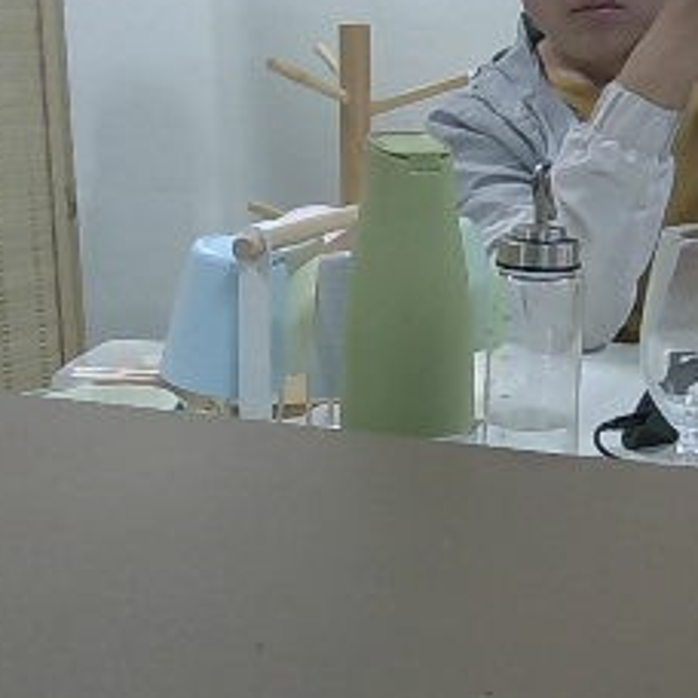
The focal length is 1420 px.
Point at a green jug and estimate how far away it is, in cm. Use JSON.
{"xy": [411, 326], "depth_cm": 71.2}
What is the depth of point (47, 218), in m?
1.994
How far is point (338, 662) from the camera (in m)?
0.431
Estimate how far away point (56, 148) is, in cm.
199.9
